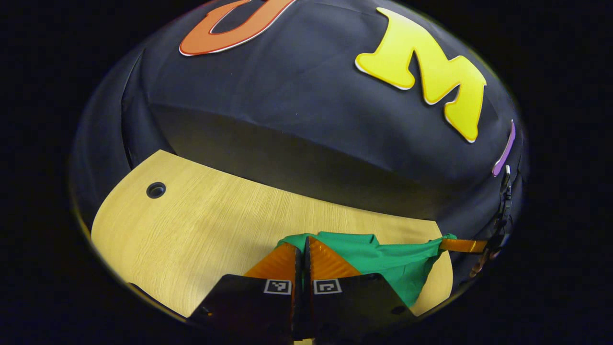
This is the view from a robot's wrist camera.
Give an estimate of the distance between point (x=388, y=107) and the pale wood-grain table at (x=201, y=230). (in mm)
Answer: 392
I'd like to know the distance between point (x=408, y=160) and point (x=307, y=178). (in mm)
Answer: 216
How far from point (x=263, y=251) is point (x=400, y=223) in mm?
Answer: 392
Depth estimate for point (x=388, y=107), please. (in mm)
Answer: 206
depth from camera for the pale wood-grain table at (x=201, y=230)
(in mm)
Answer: 198
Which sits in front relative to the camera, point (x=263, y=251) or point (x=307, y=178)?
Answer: point (x=263, y=251)
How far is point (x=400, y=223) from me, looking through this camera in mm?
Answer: 377
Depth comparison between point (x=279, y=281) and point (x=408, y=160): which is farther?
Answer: point (x=408, y=160)
